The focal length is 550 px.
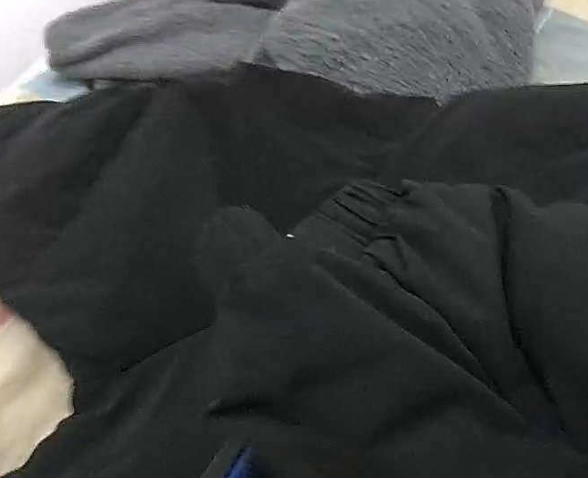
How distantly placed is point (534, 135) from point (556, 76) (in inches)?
7.29

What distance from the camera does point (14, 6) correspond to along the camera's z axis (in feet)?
3.49

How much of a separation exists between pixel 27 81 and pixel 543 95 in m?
0.67

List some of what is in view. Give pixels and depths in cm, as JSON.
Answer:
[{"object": "black sleeve", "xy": [391, 299], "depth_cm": 13.6}]

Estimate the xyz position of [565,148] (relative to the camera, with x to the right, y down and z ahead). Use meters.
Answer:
(0.128, -0.046, 0.239)

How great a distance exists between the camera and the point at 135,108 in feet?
1.15

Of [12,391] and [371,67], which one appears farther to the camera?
[371,67]

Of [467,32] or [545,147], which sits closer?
[545,147]

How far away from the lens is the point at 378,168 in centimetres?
27.2

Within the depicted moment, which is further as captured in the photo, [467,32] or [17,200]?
[467,32]

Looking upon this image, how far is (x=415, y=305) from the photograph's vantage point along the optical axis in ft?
0.44

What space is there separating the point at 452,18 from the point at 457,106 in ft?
0.40

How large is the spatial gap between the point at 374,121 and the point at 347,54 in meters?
0.09

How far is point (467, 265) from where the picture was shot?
142 millimetres

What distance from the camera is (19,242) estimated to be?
0.31 metres

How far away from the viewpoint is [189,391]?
0.20 metres

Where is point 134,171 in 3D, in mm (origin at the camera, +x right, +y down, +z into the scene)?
(-91, -38, 298)

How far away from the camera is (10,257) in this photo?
0.31 metres
